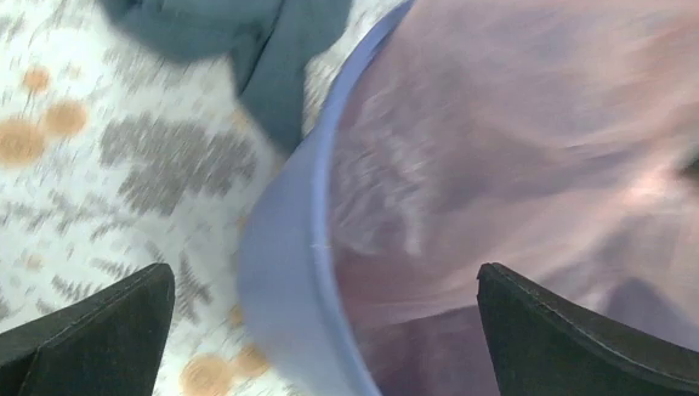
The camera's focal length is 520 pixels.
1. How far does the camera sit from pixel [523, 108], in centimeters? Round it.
19 centimeters
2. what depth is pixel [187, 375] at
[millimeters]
406 millimeters
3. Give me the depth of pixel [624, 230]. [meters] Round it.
0.19 meters
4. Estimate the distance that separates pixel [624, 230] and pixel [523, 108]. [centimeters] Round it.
6 centimeters
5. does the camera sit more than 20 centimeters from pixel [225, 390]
yes
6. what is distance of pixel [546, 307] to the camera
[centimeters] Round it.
11 centimeters
